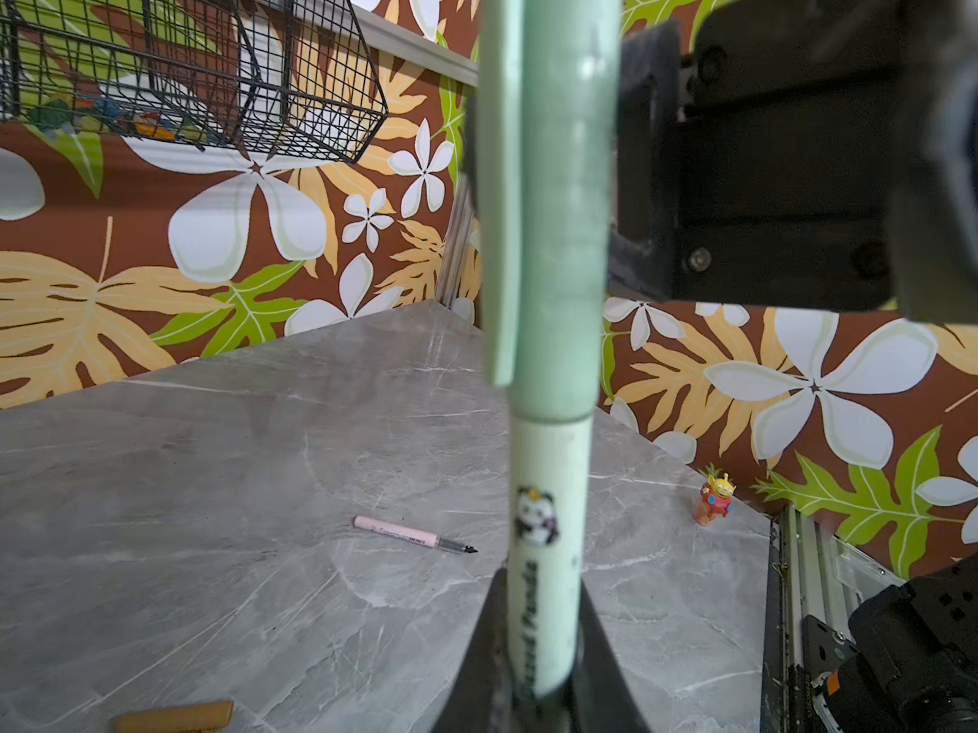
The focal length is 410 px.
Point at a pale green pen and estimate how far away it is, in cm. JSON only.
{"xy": [551, 47], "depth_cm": 4.4}
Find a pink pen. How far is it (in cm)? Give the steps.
Location: (424, 538)
Edge pixels: (354, 520), (476, 551)
Size in the image = sqrt((476 - 354)**2 + (551 - 520)**2) = 126 px
Physical size ~ 12.3 cm
Depth = focal length * physical size / size in the image = 410 * 12.3 / 126 = 40.0 cm
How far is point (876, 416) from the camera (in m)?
0.569
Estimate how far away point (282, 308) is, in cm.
58.5
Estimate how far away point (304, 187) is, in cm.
53.1
